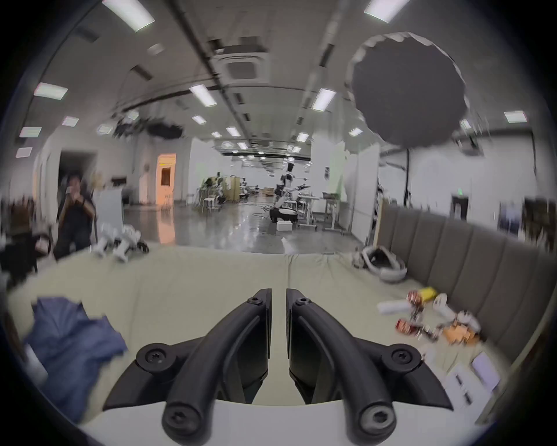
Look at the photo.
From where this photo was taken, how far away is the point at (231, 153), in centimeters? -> 615.4 centimeters
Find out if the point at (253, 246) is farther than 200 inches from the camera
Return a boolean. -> False
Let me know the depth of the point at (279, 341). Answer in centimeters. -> 35.8 centimeters
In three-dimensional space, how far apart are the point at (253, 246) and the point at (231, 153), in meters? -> 5.045 meters
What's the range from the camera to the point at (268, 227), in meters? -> 3.700 meters
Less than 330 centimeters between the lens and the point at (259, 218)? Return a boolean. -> False
